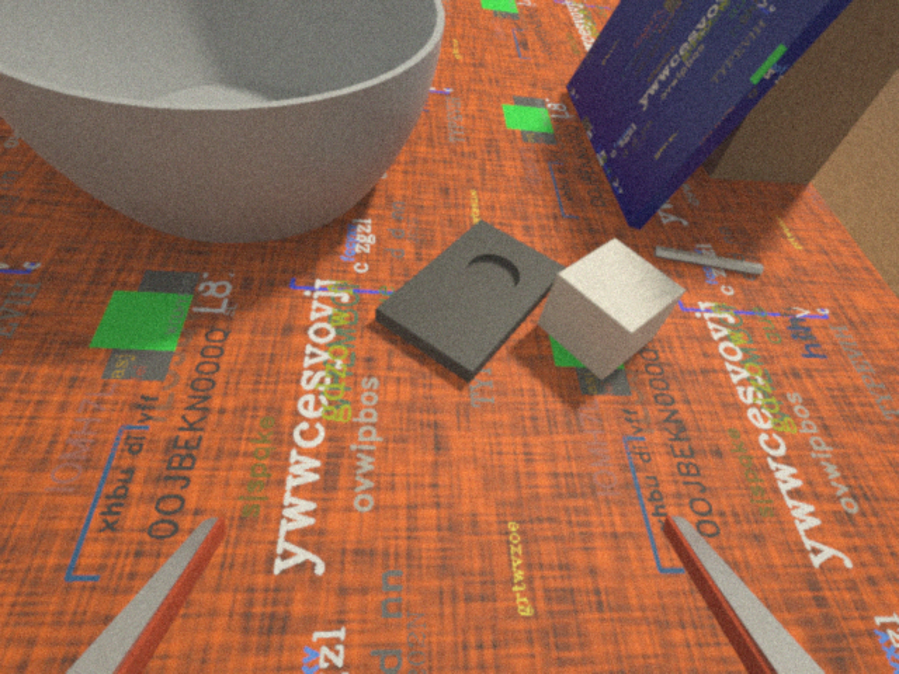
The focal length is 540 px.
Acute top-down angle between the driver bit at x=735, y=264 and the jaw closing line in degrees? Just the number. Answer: 7
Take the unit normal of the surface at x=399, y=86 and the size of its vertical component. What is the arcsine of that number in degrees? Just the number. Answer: 2
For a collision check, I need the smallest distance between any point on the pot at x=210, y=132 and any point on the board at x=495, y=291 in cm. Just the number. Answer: 4.9
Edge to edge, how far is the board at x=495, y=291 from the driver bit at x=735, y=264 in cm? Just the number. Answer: 6.1
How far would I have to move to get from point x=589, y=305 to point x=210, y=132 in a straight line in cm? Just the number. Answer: 16.2
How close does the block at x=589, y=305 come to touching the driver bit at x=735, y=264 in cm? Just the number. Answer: 5.0
